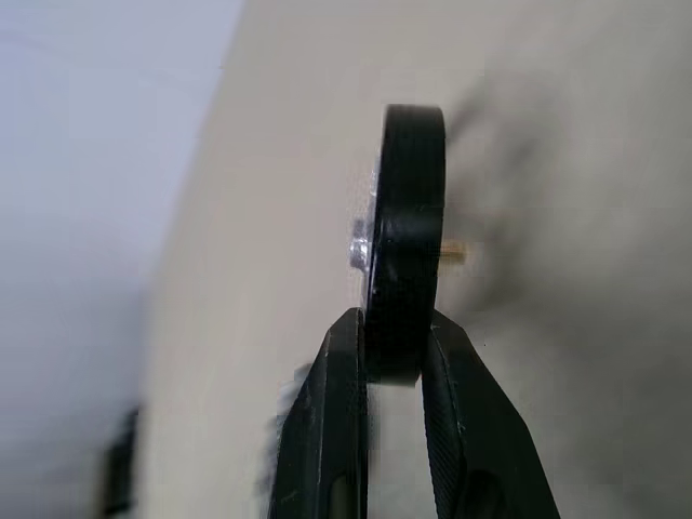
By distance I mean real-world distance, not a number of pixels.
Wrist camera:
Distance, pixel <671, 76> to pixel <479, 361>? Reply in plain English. They're about 8.2 cm apart.
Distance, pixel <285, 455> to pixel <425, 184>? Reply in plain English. They're about 5.4 cm apart.
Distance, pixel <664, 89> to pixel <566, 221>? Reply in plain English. They're about 3.6 cm apart.
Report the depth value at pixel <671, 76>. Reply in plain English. It's roughly 9.7 cm from the lens.
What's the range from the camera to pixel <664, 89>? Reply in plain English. It's roughly 9.8 cm from the lens.
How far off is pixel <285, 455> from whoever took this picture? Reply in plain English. About 6.5 cm from the camera.
